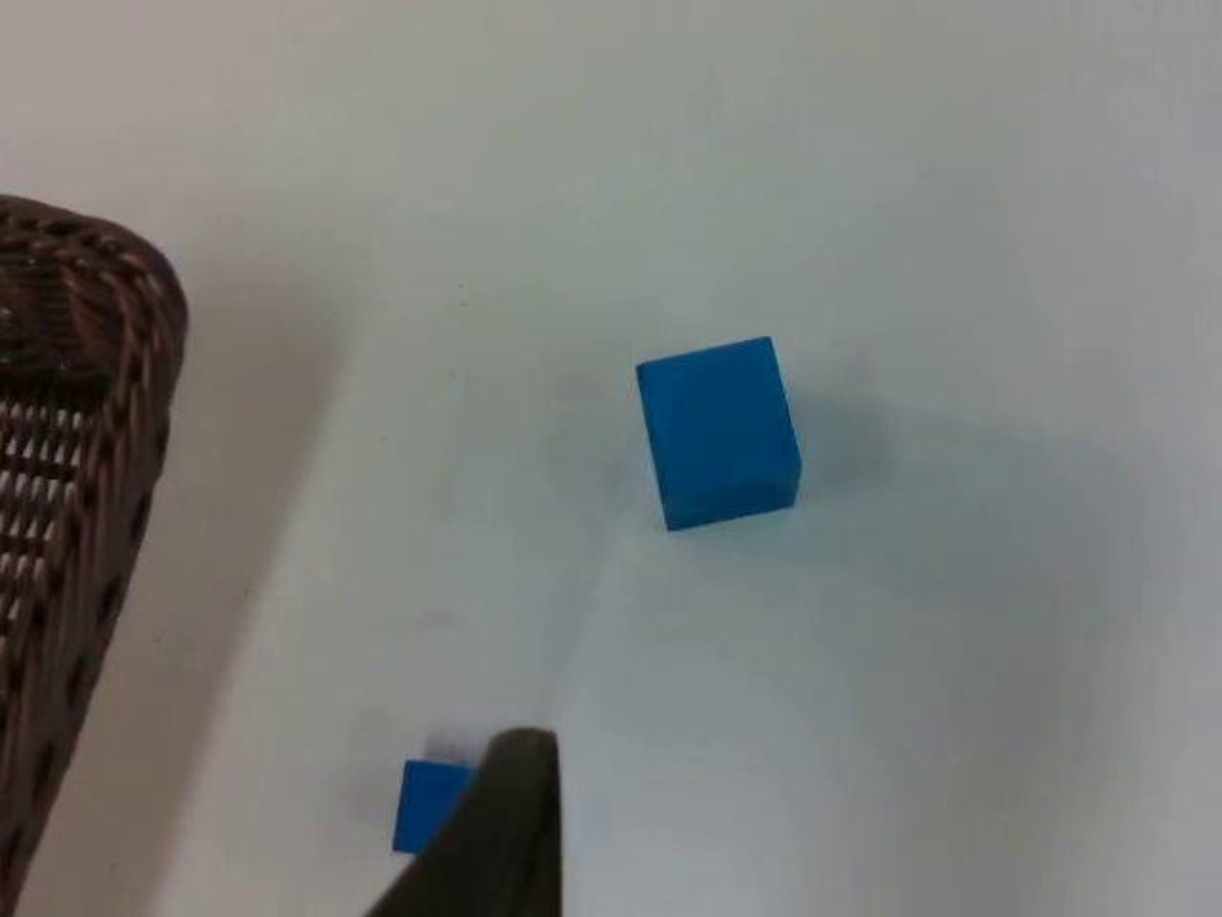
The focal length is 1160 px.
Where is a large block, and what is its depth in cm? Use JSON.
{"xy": [720, 432], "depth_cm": 39.9}
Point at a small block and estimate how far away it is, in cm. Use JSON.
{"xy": [432, 801], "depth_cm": 39.1}
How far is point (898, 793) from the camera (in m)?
0.404
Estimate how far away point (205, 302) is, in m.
0.495
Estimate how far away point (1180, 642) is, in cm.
41.0
